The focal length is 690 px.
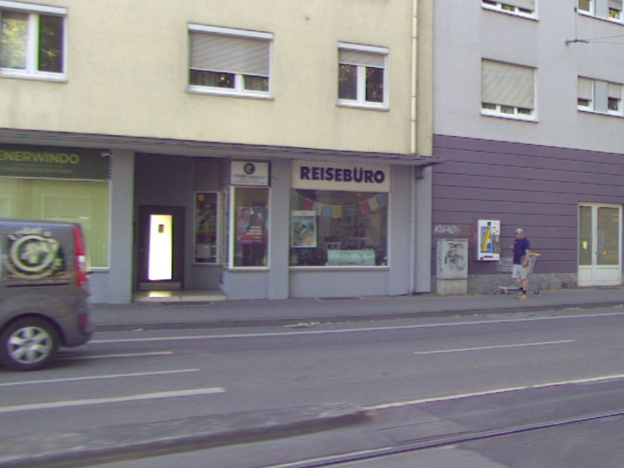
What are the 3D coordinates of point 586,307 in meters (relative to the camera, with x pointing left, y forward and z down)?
(-6.13, 14.68, 1.59)

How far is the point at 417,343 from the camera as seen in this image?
9883mm

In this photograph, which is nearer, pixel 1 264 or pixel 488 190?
pixel 1 264

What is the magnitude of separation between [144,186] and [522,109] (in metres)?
10.2

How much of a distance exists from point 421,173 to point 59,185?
819 cm

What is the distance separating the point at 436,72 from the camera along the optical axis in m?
17.4

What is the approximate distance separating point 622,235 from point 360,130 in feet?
30.3

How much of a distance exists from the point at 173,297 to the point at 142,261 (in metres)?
3.33

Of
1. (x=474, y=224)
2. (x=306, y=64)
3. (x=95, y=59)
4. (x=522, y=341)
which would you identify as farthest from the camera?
(x=474, y=224)

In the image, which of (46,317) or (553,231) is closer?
(46,317)

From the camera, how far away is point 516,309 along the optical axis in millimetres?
14524

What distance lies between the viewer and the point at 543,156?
18.7m

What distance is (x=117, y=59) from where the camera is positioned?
50.5ft

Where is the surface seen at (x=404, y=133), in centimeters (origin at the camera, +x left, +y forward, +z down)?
(-232, 1698, -242)

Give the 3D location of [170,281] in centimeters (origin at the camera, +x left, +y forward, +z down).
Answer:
(351, 1836, 115)

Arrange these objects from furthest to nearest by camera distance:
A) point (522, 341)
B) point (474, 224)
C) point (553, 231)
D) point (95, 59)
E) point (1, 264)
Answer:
point (553, 231) > point (474, 224) > point (95, 59) > point (522, 341) > point (1, 264)

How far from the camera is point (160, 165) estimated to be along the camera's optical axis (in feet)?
60.0

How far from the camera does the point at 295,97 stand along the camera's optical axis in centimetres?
1636

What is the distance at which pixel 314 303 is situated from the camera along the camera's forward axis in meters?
14.7

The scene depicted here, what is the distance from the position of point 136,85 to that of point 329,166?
4.56 metres

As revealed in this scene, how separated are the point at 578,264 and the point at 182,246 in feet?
36.7

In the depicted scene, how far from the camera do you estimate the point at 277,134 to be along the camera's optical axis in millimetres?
16217

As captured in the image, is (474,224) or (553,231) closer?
(474,224)
